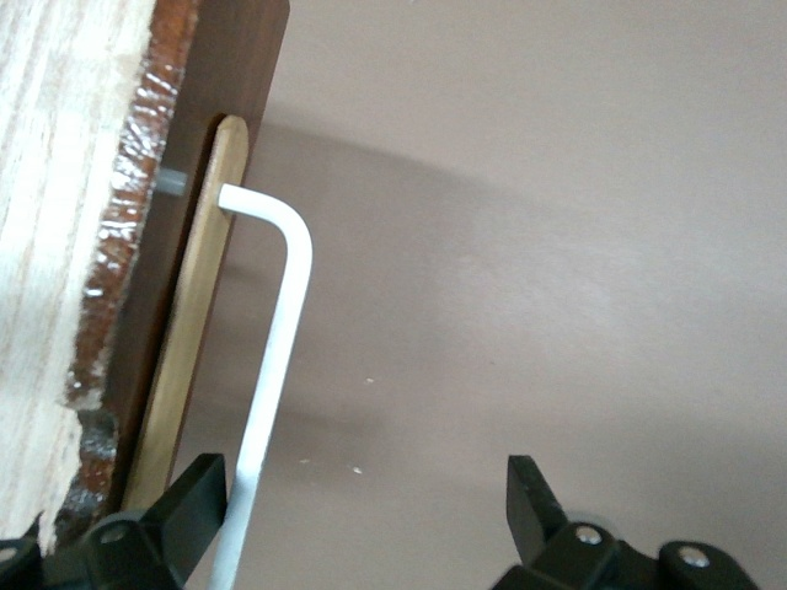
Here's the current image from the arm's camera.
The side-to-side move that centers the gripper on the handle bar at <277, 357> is 2.4 centimeters to the left.
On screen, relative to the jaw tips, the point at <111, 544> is lower.
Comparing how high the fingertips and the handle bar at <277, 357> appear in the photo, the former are lower.
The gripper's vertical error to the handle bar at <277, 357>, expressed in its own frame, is 4.8 centimeters up.
